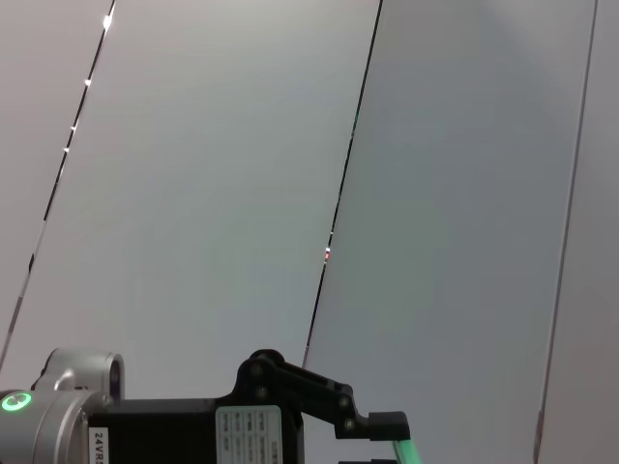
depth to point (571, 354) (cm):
57.1
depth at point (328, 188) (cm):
93.1
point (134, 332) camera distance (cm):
77.3
